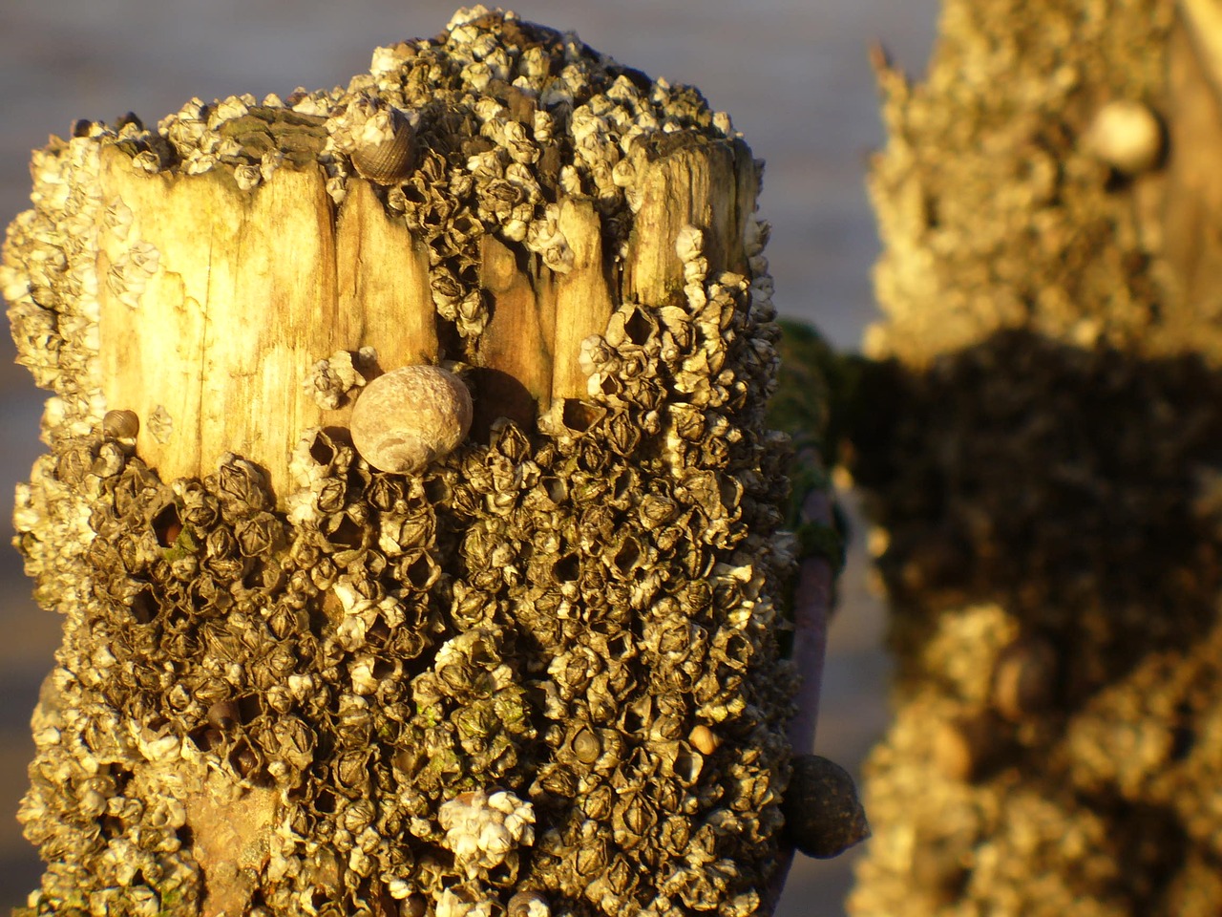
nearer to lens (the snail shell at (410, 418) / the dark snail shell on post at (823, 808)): snail shell
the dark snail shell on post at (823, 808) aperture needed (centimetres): 1.8
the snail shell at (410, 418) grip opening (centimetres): 1.7
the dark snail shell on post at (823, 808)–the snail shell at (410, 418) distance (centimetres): 9.9
